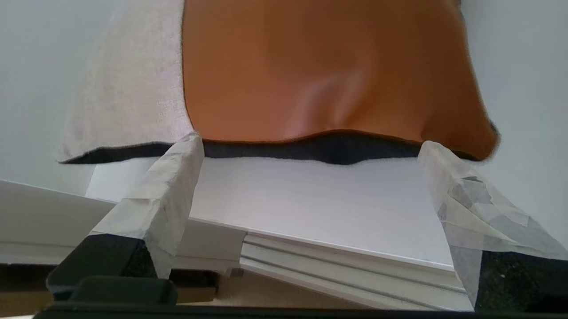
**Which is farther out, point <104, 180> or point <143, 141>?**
Point <104, 180>

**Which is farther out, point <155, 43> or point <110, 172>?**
Point <110, 172>

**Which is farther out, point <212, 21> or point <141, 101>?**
Point <141, 101>

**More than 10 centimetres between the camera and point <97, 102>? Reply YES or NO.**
YES

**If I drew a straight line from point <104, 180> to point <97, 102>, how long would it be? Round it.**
26 centimetres

